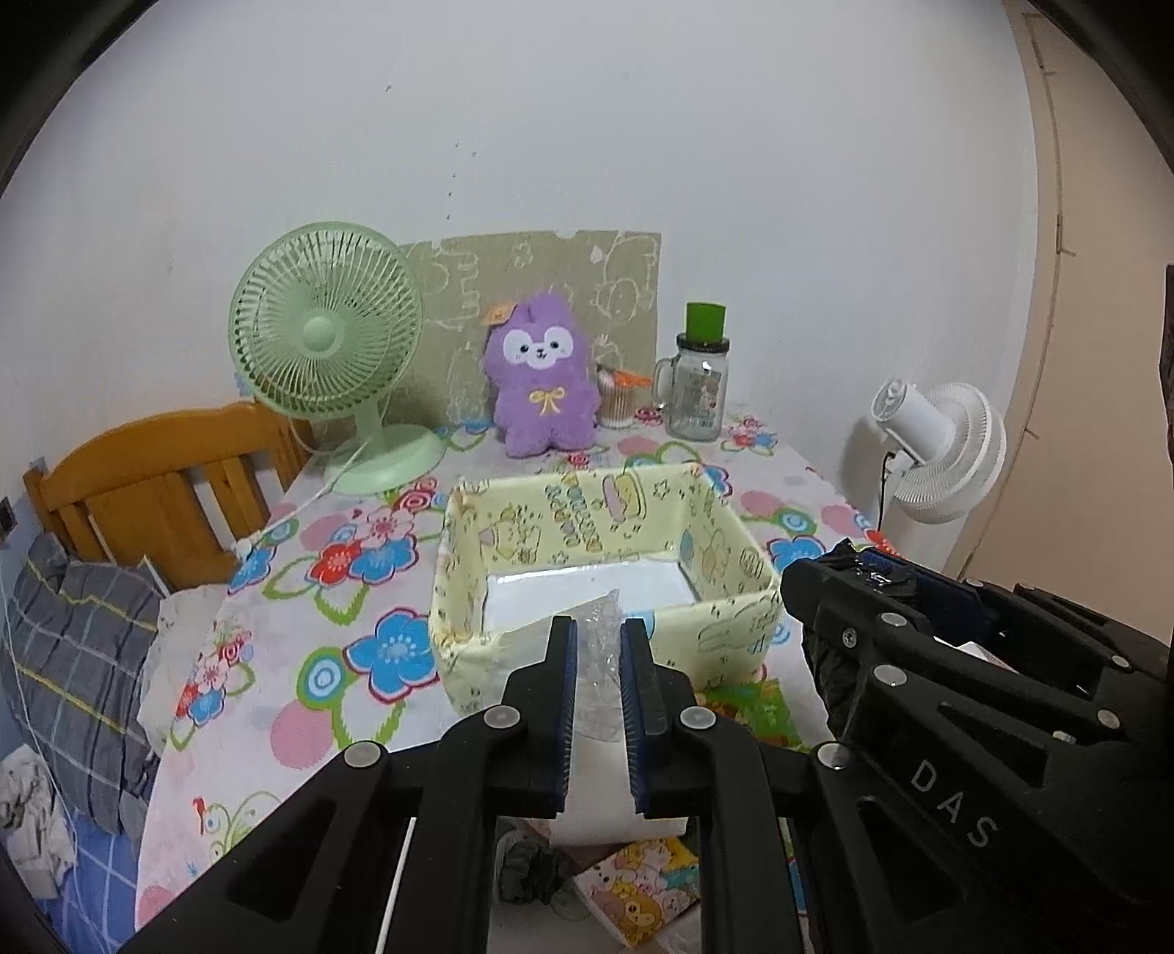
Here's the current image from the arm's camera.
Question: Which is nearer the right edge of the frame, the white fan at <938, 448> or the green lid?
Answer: The white fan.

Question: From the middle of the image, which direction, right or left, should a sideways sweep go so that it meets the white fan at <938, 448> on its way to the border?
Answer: Right.

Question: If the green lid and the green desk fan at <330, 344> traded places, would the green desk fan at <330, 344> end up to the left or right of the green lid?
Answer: Right.

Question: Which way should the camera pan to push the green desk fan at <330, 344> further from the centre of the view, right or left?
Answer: Right.

